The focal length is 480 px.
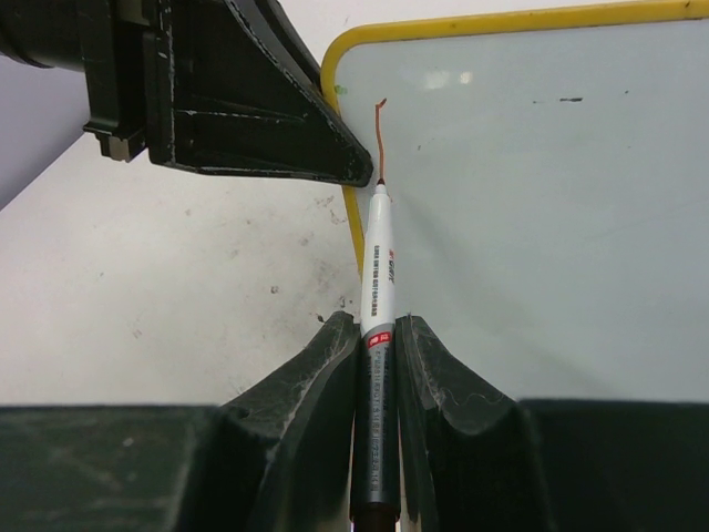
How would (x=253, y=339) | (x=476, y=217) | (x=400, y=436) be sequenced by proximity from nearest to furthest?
(x=400, y=436), (x=476, y=217), (x=253, y=339)

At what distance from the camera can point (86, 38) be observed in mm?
159

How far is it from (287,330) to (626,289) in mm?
241

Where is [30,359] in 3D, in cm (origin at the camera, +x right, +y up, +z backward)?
(-28.6, -8.3, -44.1)

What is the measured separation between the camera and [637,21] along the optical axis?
141mm

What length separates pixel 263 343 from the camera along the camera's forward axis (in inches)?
14.55

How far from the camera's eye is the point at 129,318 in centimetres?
42.5

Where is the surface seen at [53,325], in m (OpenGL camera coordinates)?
(-0.272, -0.054, -0.451)

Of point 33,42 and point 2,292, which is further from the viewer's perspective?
point 2,292

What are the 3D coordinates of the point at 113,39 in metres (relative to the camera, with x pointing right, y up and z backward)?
(-0.077, 0.073, -0.158)

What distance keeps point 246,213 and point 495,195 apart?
0.290m

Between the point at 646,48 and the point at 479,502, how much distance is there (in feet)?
0.517

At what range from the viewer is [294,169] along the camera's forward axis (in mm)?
199

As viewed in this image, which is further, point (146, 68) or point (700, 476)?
point (146, 68)

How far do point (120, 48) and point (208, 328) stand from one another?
10.39 inches

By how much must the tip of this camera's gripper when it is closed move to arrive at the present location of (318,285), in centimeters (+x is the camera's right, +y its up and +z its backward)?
(-3.4, 0.3, -22.8)

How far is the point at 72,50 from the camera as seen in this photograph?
17.2cm

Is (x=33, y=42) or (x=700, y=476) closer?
(x=700, y=476)

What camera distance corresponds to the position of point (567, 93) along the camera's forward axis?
160 mm

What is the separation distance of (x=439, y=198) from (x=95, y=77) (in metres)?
0.132

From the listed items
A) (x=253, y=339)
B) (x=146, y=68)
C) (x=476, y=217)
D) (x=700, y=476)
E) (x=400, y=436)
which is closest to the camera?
(x=700, y=476)

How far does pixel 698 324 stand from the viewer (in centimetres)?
19.2

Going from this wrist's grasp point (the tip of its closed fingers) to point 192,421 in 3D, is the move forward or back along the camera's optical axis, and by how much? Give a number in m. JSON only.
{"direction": "back", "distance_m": 0.117}

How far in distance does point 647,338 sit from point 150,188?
0.456 meters

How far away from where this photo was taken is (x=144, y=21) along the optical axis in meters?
0.159

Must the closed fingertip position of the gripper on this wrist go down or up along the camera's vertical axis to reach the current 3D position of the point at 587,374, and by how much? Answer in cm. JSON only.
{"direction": "down", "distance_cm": 3.5}

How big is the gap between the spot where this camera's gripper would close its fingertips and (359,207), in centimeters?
8.1
